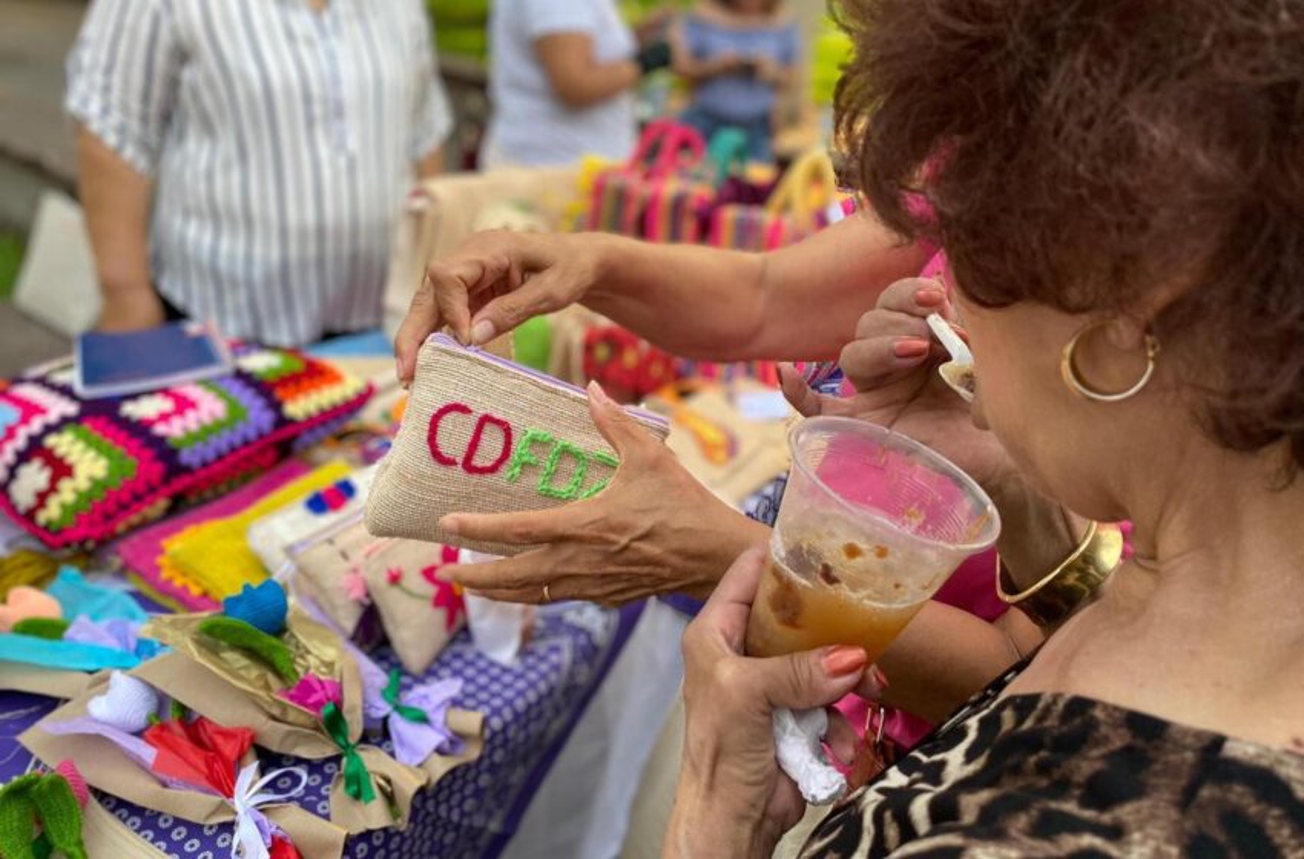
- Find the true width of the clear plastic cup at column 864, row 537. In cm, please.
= 8.6
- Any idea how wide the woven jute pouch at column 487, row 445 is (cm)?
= 15.3
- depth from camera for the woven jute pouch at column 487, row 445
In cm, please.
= 86.8
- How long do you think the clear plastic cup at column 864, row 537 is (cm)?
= 12.2
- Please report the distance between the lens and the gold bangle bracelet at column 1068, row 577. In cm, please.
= 83.3
